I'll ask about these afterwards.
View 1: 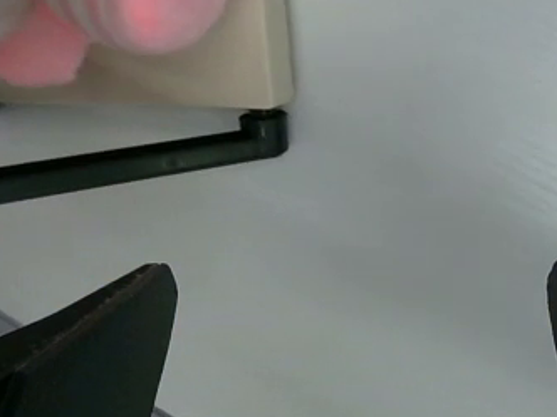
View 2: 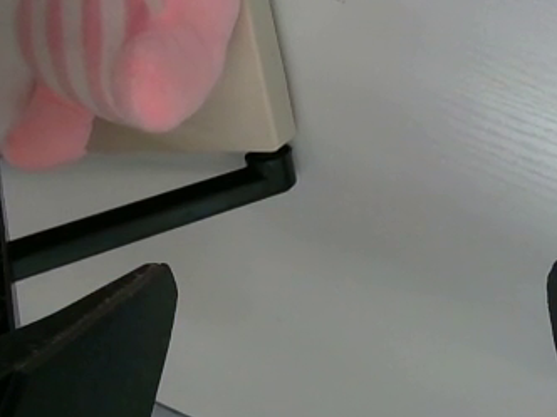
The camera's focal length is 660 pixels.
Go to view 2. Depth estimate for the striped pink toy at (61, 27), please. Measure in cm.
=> Approximately 27.6 centimetres.
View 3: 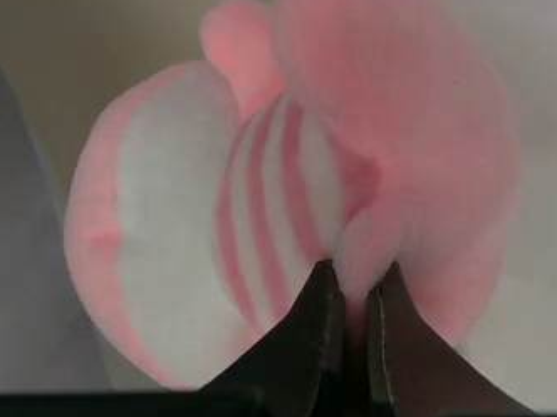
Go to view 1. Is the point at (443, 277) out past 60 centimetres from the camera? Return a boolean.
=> False
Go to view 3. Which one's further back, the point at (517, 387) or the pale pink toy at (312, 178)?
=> The point at (517, 387) is farther.
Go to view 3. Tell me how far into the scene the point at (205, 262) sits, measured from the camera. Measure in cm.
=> Somewhere near 20.5 centimetres.
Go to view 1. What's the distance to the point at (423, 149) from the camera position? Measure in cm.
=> About 33.1 centimetres.
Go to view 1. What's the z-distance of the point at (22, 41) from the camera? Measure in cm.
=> It's 29.4 centimetres away.
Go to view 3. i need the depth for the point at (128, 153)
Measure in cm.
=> Maybe 21.1 centimetres.
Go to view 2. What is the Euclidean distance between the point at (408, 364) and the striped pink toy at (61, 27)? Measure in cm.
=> Approximately 27.9 centimetres.
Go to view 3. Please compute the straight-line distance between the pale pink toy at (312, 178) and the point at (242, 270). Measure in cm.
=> Close to 3.7 centimetres.
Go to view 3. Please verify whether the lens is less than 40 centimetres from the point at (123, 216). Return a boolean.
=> True
